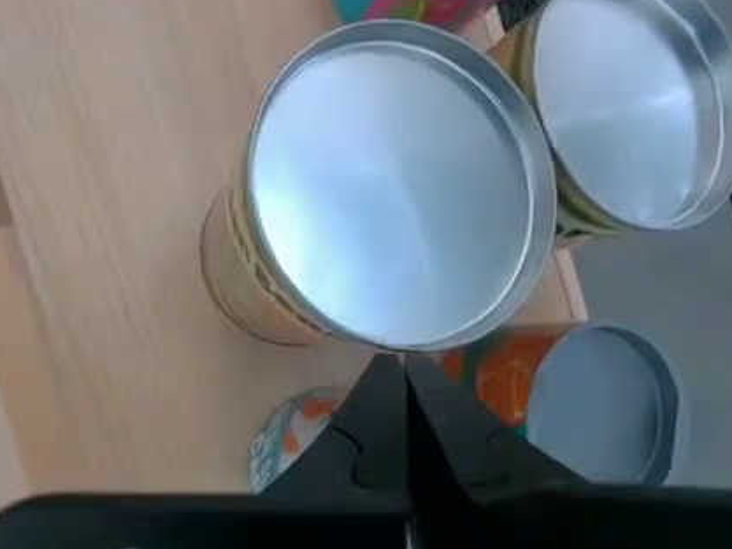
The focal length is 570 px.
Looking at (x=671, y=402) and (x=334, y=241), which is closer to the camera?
(x=334, y=241)

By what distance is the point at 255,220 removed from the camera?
0.336 feet

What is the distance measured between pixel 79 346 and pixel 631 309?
135.0 cm

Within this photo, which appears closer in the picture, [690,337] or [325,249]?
[325,249]

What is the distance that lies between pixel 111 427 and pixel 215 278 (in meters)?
0.056

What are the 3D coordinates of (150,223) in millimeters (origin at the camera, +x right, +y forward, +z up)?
(-69, 179, 16)

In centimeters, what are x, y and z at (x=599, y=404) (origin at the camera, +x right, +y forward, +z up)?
(6.6, 16.2, -3.7)

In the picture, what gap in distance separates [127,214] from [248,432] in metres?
0.080

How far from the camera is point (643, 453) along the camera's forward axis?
6.52 inches

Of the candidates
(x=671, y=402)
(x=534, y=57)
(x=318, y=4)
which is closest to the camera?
(x=534, y=57)

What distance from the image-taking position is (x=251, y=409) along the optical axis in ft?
0.606

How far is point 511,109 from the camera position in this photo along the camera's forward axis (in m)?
0.118

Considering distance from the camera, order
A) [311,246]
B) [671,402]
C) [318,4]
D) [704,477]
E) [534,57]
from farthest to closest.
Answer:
[704,477] > [318,4] > [671,402] > [534,57] > [311,246]

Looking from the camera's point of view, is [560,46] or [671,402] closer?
[560,46]

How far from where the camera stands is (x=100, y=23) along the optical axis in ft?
0.592

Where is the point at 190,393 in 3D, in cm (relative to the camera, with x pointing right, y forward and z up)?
(-5.6, 17.8, -3.8)

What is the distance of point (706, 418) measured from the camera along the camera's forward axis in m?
1.376

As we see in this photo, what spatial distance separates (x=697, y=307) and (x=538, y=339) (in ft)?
4.752

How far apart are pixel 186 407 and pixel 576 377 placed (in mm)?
118

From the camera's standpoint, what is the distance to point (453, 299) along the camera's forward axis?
0.111 m

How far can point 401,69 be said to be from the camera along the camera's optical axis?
0.372 ft

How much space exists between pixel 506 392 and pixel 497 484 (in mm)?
105

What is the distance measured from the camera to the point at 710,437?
4.507 feet
